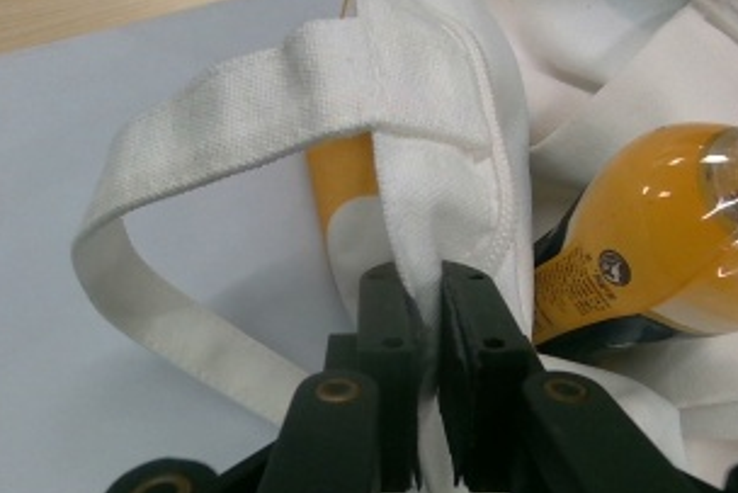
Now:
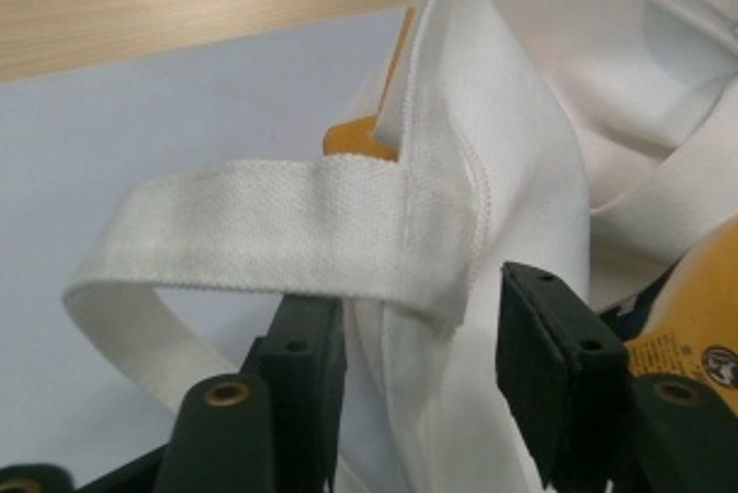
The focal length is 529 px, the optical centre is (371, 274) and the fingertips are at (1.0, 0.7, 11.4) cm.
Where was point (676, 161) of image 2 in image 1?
[604, 95]
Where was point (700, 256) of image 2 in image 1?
[600, 179]
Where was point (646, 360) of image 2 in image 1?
[565, 272]
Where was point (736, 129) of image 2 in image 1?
[664, 62]
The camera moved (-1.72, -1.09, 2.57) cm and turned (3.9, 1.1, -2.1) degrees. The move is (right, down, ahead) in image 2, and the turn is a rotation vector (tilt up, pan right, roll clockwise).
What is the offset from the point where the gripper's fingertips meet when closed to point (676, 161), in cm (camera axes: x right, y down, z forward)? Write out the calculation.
Same point in image 1: (604, 95)
Lens distortion: small
Corrected for the turn = (604, 95) rotated by (-3.9, -1.1, 2.1) degrees = (593, 144)
Parallax in x = 593 − 676 = -83 px
Pixels from centre = 593 − 371 = 222 px
Depth = (focal length × move right − pixels from centre × move ahead) ÷ parallax = (529 × (-1.72) − 222 × 2.57) ÷ (-83) = (-909.88 − 570.54) ÷ (-83) = -1480.42 ÷ (-83) = 17.8 cm
Right of the camera = (x − centre x) × depth ÷ focal length = (676 − 371) × 17.8 ÷ 529 = 10.3 cm
Down from the camera = (y − centre y) × depth ÷ focal length = (161 − 274) × 17.8 ÷ 529 = -3.8 cm
Offset = (right, down, depth) − fingertips = (10.3, -3.8, 17.8) − (1.0, 0.7, 11.4) = (9.3, -4.5, 6.4) cm
Between the fingers? no
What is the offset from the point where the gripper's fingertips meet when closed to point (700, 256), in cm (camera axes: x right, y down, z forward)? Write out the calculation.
Same point in image 1: (600, 179)
Lens distortion: small
Corrected for the turn = (600, 179) rotated by (-3.9, -1.1, 2.1) degrees = (589, 224)
Parallax in x = 589 − 700 = -111 px
Pixels from centre = 589 − 371 = 218 px
Depth = (focal length × move right − pixels from centre × move ahead) ÷ parallax = (529 × (-1.72) − 218 × 2.57) ÷ (-111) = (-909.88 − 560.26) ÷ (-111) = -1470.14 ÷ (-111) = 13.2 cm
Right of the camera = (x − centre x) × depth ÷ focal length = (700 − 371) × 13.2 ÷ 529 = 8.2 cm
Down from the camera = (y − centre y) × depth ÷ focal length = (256 − 274) × 13.2 ÷ 529 = -0.4 cm
Offset = (right, down, depth) − fingertips = (8.2, -0.4, 13.2) − (1.0, 0.7, 11.4) = (7.2, -1.1, 1.8) cm
Between the fingers? no
